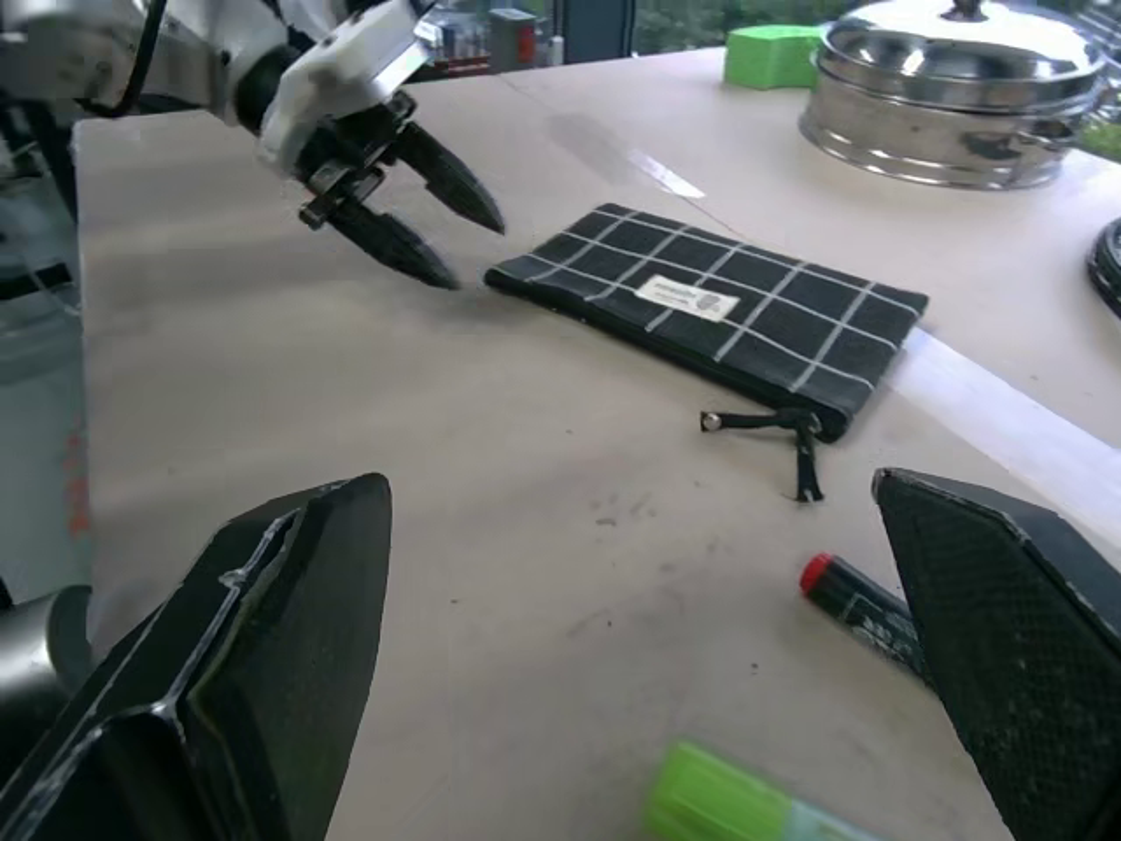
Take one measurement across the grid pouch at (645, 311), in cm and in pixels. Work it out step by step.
Physical size ≈ 20.1 cm
Opposite edges: (494, 266), (878, 381)
Size in pixels = √((878 − 494)² + (381 − 266)²) = 401 px
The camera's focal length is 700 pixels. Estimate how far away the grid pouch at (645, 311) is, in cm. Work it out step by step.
Distance from the camera = focal length × physical size ÷ size in pixels = 700 × 20.1 ÷ 401 = 35.1 cm
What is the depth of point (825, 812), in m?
0.185
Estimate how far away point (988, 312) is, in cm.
36.4
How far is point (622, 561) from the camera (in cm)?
24.7
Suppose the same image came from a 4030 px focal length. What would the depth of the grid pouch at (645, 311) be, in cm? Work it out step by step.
Distance from the camera = focal length × physical size ÷ size in pixels = 4030 × 20.1 ÷ 401 = 202.0 cm
